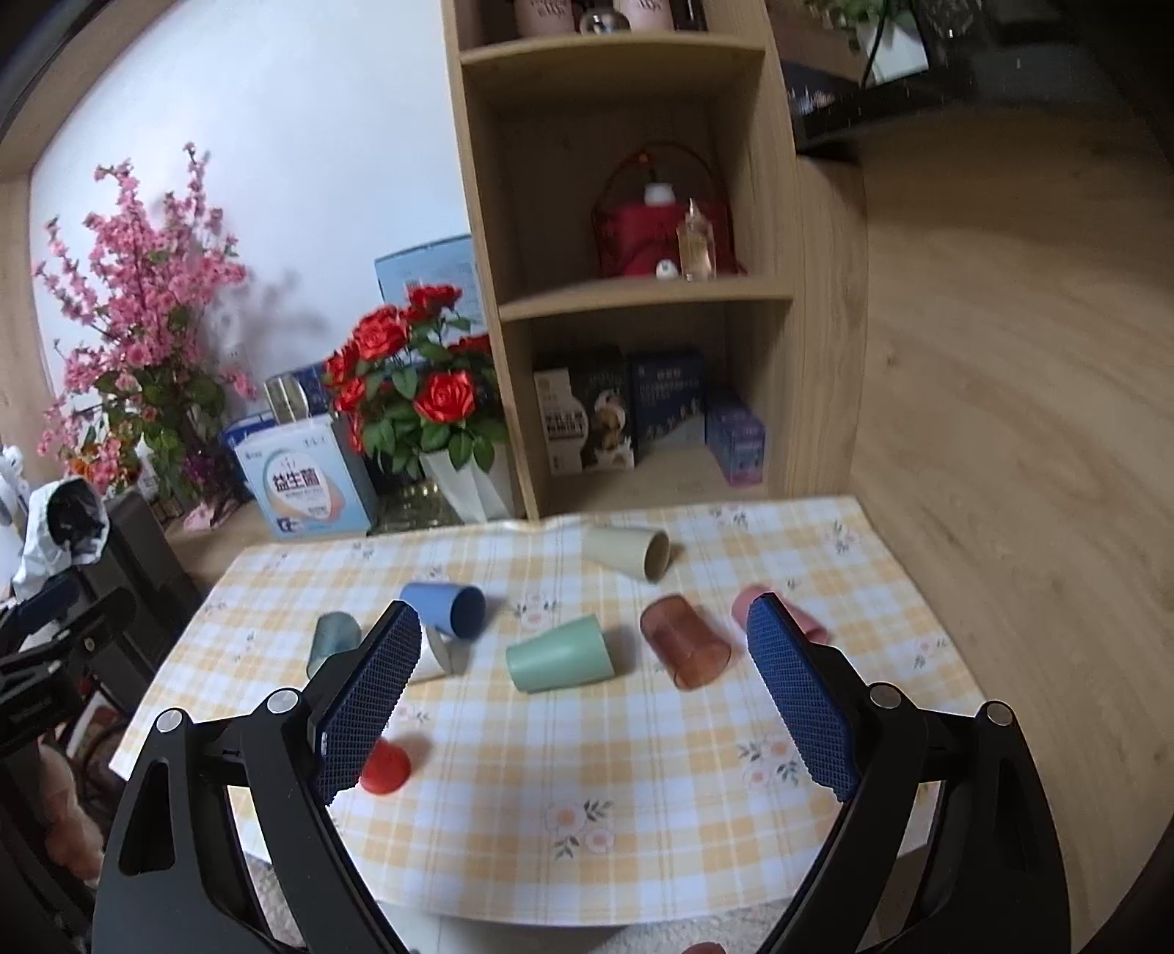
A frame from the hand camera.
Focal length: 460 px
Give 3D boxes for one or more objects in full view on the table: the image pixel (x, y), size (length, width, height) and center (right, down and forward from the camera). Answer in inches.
brown cup: [694, 656]; [3.2, 2.9, 2.6]; [4.2, 6.9, 18.1] in
green cup: [574, 653]; [4.1, 1.8, 2.8]; [-1.1, 7.8, 17.7] in

